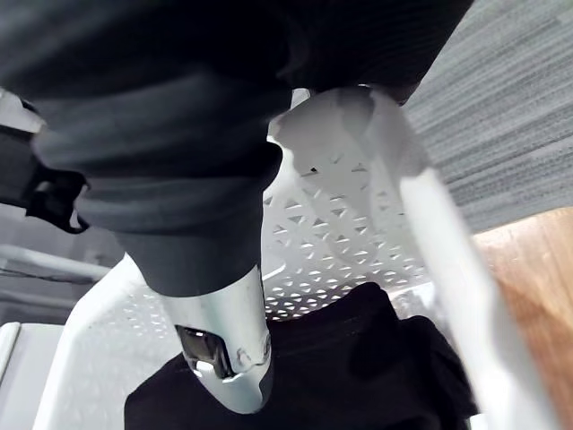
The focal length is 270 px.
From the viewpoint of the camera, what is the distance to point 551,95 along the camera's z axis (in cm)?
52.0

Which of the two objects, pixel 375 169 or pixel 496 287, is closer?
pixel 496 287

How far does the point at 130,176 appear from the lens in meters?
0.050

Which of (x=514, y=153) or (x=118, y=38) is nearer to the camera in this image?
(x=118, y=38)

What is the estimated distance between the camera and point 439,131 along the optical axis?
2.124ft

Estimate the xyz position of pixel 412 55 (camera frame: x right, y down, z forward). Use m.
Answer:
(0.030, -0.037, 0.065)

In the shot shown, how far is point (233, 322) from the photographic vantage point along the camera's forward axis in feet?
0.234

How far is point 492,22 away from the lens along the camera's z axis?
0.653 meters

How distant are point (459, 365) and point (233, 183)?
0.106 metres

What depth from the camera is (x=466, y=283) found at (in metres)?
0.061

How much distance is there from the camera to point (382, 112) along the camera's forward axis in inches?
3.03

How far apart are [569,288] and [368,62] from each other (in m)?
0.122

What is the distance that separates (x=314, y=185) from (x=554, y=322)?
11.0 cm

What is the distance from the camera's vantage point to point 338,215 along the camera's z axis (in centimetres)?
11.0

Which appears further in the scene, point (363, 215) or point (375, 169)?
point (363, 215)

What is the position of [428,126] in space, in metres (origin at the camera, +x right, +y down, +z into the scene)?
(0.344, -0.214, 0.673)

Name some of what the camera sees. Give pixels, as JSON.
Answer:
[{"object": "black garment", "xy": [358, 359]}]

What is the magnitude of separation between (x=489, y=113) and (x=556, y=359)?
642 millimetres
